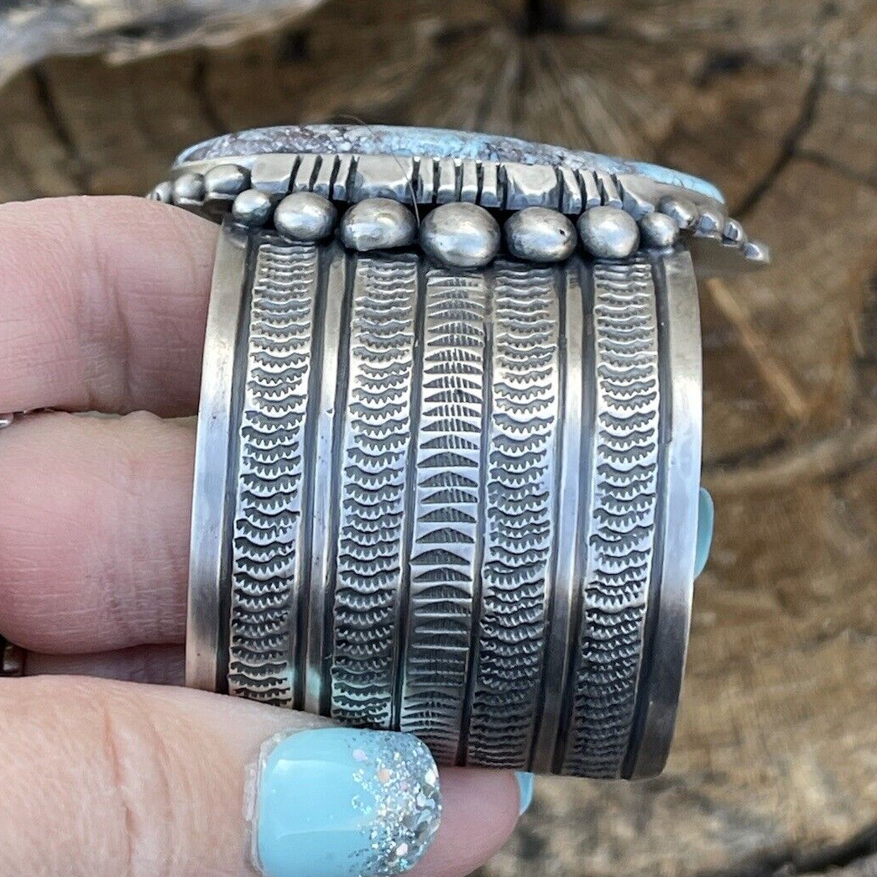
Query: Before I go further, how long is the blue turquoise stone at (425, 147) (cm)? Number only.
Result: 4.8
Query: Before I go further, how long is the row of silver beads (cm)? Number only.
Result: 4.8
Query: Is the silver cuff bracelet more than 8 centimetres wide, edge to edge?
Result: No
